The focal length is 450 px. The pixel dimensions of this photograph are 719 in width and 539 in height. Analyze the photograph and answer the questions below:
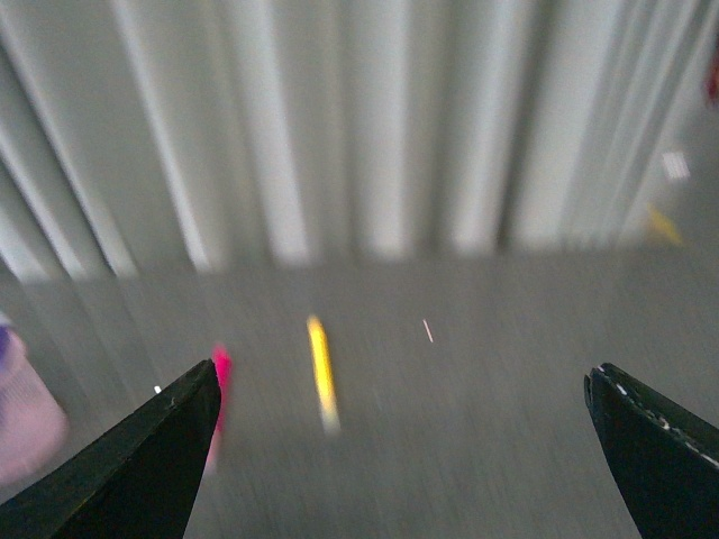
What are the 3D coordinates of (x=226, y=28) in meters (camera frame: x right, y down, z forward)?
(-0.154, -0.283, 0.509)

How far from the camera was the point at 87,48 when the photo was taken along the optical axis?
49.6cm

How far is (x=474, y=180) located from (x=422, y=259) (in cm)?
13.7

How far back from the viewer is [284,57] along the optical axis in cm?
49.9

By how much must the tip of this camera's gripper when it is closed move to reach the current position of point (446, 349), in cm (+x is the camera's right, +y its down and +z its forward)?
(8.9, 6.1, 40.0)

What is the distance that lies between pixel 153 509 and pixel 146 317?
0.554 meters

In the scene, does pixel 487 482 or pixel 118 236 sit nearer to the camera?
pixel 487 482

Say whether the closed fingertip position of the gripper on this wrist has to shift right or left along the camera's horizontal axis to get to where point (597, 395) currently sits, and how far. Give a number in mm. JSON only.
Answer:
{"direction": "right", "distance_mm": 43}

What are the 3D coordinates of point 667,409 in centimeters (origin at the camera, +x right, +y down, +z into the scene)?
(5.5, 2.4, 7.9)

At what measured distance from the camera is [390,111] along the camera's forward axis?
549 millimetres

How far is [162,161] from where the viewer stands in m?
0.546

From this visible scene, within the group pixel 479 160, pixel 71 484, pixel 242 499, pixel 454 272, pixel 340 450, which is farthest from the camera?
pixel 454 272

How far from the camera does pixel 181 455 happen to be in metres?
0.084

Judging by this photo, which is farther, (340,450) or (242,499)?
(340,450)

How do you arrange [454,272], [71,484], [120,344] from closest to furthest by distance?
[71,484]
[120,344]
[454,272]

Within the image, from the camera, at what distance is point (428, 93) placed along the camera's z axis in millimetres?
558

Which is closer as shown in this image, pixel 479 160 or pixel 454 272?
pixel 479 160

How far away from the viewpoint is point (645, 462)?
0.265 feet

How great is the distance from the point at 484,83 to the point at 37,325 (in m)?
0.635

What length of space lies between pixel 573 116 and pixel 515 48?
11.4 centimetres

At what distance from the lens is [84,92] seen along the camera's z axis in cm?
51.0

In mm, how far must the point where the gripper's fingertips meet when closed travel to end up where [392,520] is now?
299

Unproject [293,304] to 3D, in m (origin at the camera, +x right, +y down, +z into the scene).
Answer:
(-0.086, 0.039, 0.580)

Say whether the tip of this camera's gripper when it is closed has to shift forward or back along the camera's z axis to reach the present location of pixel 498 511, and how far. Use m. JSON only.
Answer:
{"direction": "forward", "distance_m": 0.249}

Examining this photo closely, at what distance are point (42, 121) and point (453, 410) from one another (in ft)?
1.877

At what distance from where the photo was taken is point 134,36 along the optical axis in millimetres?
455

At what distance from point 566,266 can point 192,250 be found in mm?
533
